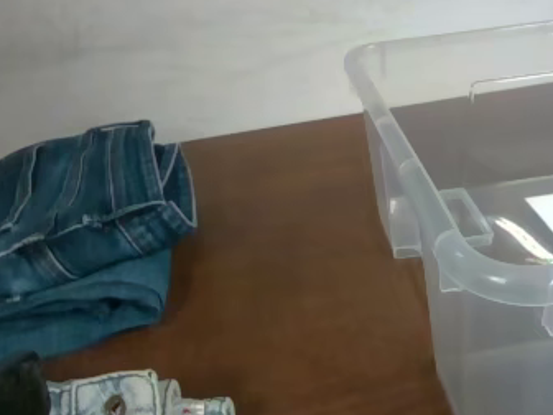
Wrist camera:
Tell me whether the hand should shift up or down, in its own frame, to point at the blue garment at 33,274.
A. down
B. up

A

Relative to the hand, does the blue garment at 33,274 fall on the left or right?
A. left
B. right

A

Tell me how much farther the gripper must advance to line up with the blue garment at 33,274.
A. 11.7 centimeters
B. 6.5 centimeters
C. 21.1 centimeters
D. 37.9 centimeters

C

